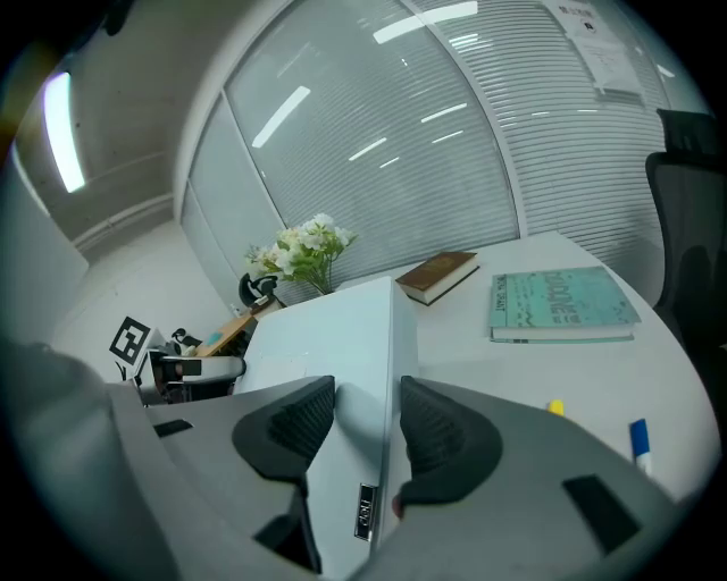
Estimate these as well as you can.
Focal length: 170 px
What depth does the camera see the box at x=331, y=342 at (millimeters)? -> Roughly 137 mm from the viewpoint.
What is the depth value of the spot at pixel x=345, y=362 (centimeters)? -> Somewhere near 12.1 cm.
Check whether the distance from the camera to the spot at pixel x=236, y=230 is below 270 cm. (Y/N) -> Y
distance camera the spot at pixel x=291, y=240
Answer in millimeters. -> Looks like 327 mm.
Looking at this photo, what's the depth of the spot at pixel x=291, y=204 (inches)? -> Roughly 34.3 in.
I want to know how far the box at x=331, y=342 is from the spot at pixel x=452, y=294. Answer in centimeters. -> approx 39.2 cm
